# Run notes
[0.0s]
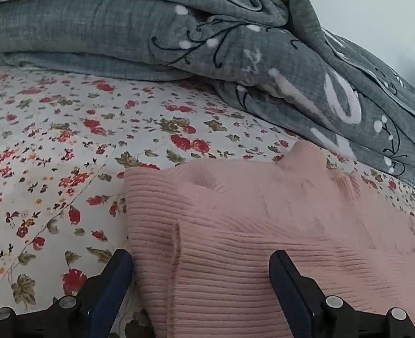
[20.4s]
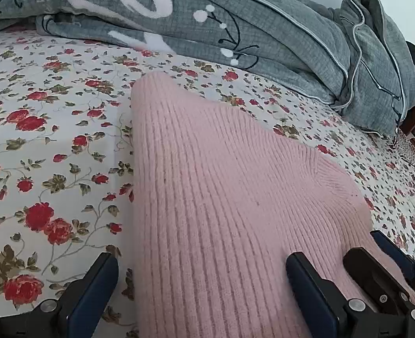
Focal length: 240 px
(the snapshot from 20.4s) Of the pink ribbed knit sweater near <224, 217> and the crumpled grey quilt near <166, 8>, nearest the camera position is the pink ribbed knit sweater.
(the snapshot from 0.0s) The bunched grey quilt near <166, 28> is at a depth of 27 centimetres.
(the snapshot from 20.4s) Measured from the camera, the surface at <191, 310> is 8 centimetres away.
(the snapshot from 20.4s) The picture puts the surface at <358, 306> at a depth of 7 centimetres.
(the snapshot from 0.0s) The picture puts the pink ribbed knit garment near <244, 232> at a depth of 12 centimetres.
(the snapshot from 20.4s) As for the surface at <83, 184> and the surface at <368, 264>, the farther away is the surface at <83, 184>.
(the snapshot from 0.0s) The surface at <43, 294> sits 8 centimetres from the camera.
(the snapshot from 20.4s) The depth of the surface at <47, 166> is 14 centimetres.
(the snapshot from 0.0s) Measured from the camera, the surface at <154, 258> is 11 centimetres away.
